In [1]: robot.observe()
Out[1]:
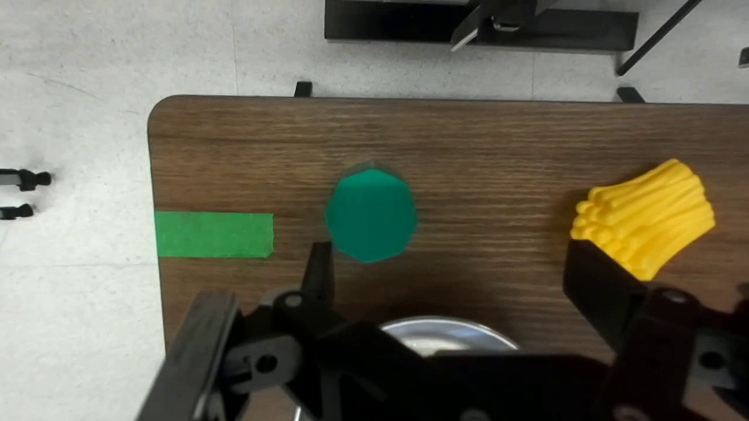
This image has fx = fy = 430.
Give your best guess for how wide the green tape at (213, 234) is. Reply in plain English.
The width across the green tape at (213, 234) works out to 24 millimeters.
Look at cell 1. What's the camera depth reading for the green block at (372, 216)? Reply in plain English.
The distance from the camera to the green block at (372, 216) comes out to 172 millimeters.
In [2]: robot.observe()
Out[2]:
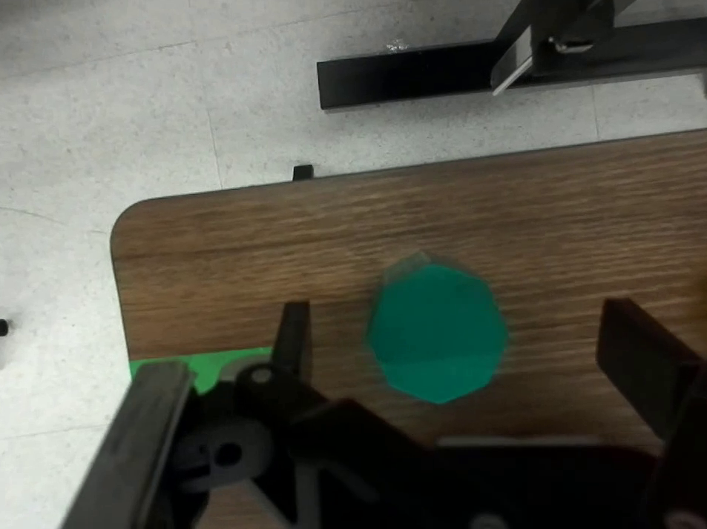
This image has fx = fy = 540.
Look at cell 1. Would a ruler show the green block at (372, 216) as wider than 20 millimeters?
yes
